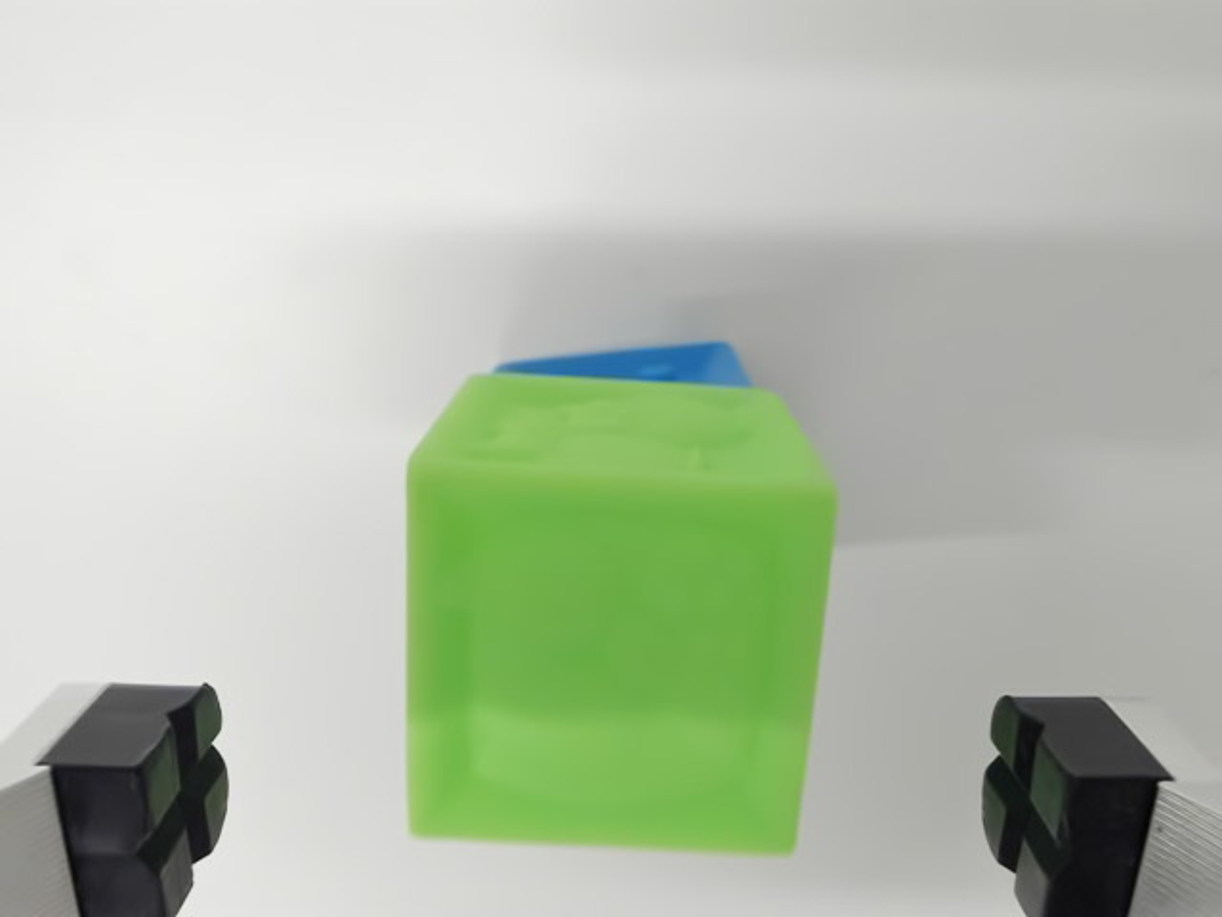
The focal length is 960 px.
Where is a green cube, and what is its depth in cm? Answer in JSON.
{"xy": [621, 539], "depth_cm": 12.0}
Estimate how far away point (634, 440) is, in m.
0.14
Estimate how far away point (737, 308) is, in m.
0.22
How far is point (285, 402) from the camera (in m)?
0.22
